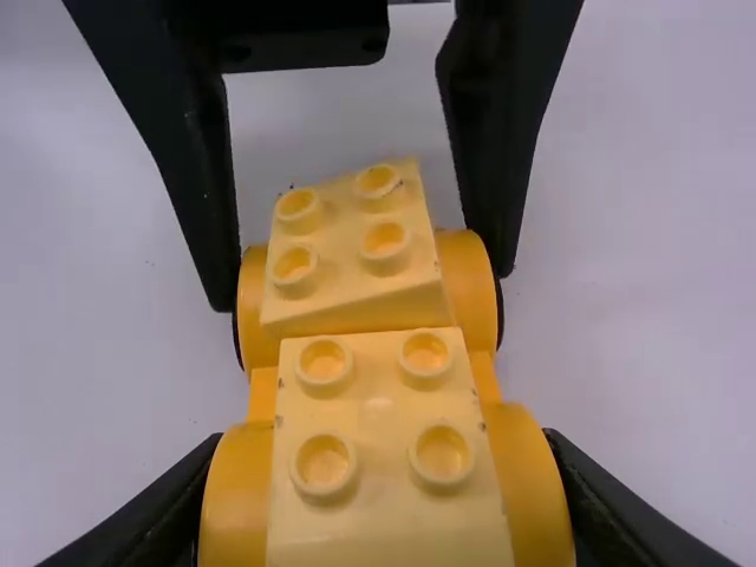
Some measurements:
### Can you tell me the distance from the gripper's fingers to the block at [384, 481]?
about 2.8 cm

